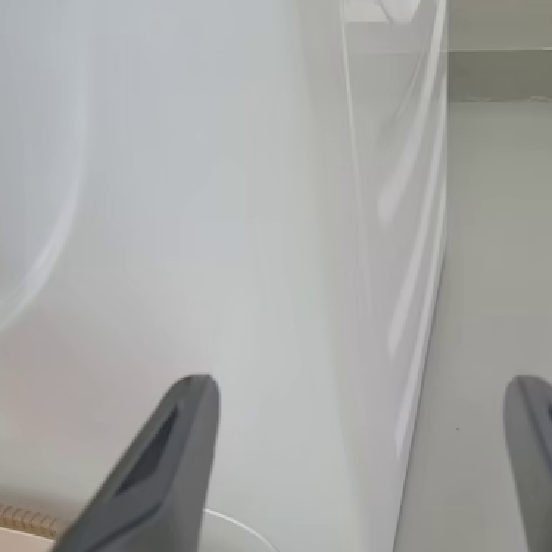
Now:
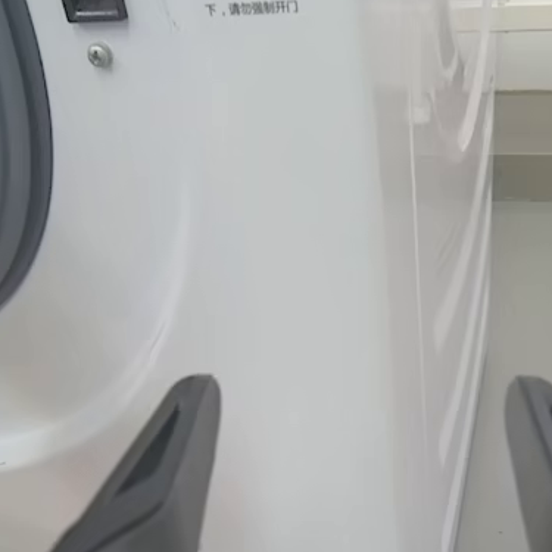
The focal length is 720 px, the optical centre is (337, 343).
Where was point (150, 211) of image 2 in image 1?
[48, 60]
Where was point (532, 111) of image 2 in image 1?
[492, 6]
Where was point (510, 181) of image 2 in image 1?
[469, 79]
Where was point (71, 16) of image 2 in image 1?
out of view
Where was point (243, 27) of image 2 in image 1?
out of view
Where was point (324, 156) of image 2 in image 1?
out of view
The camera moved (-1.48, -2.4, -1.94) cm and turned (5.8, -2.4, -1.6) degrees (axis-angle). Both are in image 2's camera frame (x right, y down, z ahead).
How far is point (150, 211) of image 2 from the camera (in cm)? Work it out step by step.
In image 1: (48, 60)
Lens distortion: small
With the camera's turn undone = (48, 60) rotated by (-5.8, 2.4, 1.6) degrees = (98, 138)
Shift in y = 138 - 211 = -73 px
Pixels from centre = 138 - 343 = -205 px
Depth = (focal length · move down - pixels from centre · move ahead) / shift = (720 · (-2.4) - (-205) · (-1.94)) / (-73) = (-1728 - 397.7) / (-73) = -2125.7 / (-73) = 29.1 cm
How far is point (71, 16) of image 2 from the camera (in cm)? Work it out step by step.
In image 1: out of view, so can't triangulate
Depth ≈ 24.4 cm
